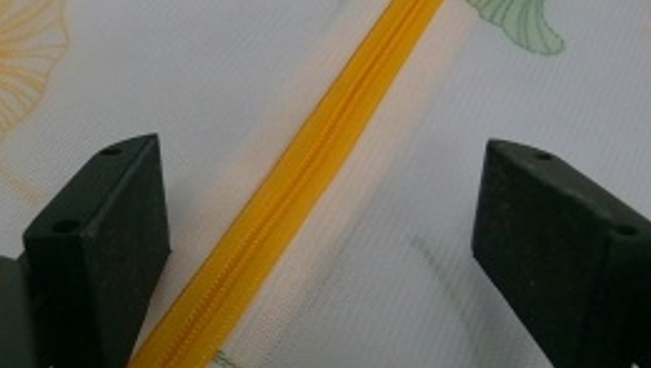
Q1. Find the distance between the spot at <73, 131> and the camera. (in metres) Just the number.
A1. 0.119

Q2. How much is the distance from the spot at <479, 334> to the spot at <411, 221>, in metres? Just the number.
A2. 0.026

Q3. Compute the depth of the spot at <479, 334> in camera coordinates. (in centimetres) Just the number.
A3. 10.9

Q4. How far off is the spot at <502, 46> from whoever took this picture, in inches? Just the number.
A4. 5.5

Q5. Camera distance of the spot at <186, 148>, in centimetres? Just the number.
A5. 12.1

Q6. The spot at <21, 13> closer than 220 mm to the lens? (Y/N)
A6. Y

